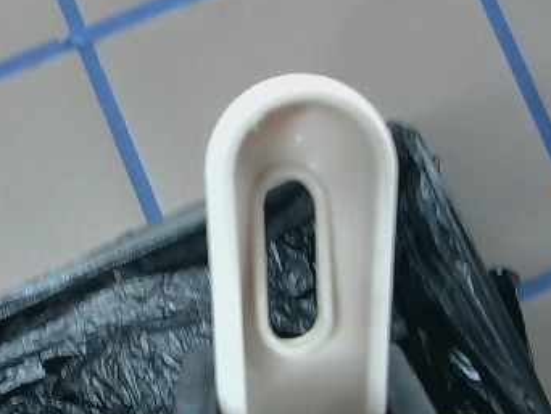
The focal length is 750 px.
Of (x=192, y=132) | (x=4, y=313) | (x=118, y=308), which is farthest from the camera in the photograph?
(x=192, y=132)

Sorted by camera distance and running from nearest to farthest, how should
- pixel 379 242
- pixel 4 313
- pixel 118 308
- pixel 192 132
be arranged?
pixel 379 242 < pixel 4 313 < pixel 118 308 < pixel 192 132

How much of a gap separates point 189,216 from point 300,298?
0.088 metres

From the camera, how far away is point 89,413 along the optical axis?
413mm

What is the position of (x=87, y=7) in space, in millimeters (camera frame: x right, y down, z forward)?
(-113, -120, 446)

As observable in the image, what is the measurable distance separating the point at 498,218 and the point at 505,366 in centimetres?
10.4

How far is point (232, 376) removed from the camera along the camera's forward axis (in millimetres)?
130

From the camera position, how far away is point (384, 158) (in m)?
0.131

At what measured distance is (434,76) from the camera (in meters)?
0.459

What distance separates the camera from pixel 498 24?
464 mm

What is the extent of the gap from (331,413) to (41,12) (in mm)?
367

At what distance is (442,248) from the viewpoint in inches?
14.75

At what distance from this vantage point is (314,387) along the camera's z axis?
14.9 centimetres

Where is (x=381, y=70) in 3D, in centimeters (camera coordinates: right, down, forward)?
(6.3, -8.3, 45.7)

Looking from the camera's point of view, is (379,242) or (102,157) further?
(102,157)

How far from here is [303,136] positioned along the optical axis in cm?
14.0

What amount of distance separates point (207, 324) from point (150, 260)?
5.4 centimetres

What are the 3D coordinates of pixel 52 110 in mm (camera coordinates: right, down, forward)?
(-132, -57, 439)

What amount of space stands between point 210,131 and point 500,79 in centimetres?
17.8

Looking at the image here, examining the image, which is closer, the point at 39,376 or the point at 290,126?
the point at 290,126

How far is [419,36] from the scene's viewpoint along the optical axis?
460 millimetres

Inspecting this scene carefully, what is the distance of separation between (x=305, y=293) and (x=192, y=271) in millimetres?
64

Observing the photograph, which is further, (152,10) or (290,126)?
(152,10)
